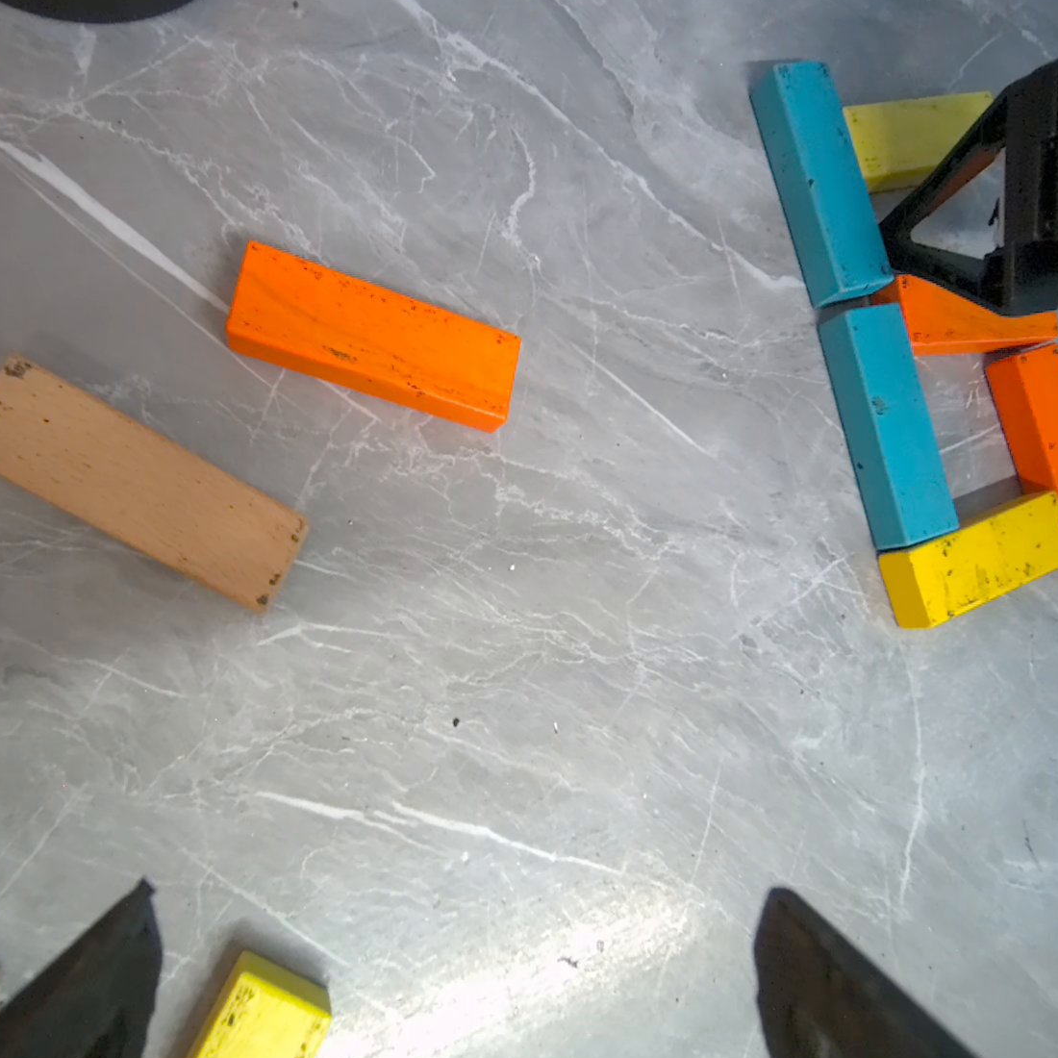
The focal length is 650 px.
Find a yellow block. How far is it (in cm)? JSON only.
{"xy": [1013, 544], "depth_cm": 26.2}
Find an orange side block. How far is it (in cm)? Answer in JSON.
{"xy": [948, 324], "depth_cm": 26.7}
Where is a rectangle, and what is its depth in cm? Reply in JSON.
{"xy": [70, 448], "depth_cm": 17.3}
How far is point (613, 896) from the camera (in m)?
0.22
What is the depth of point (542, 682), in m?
0.22
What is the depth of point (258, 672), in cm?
19.2
